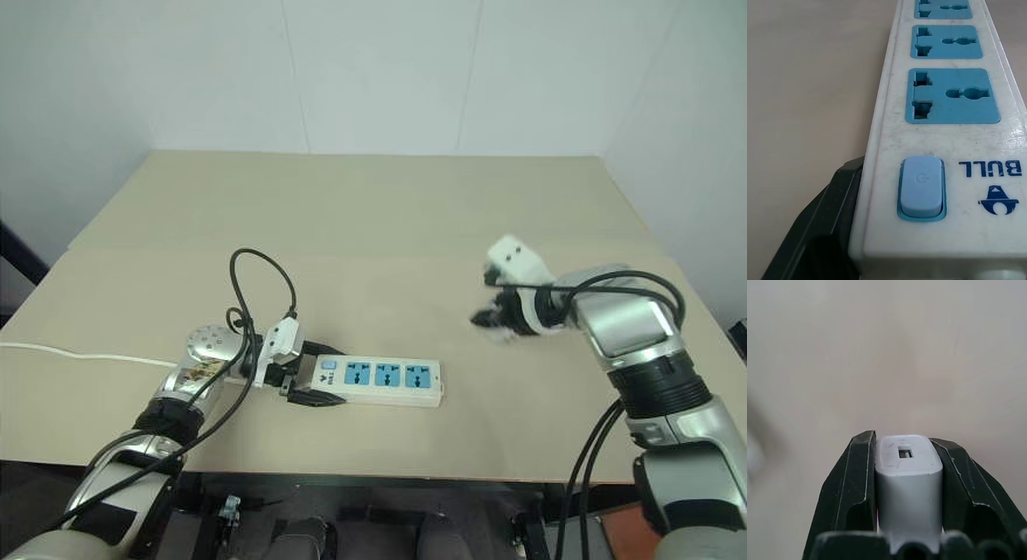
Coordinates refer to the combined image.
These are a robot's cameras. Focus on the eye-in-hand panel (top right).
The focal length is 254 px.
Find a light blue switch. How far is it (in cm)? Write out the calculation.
Pixel: (921, 189)
Endpoints: (900, 186), (942, 187)
Size in pixels = sqrt((942 - 900)^2 + (187 - 186)^2) = 42 px
True size: about 1.1 cm
Depth = focal length * true size / size in pixels = 254 * 1.1 / 42 = 6.7 cm
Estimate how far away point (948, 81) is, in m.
0.10
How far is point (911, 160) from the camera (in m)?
0.07
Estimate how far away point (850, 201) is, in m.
0.07
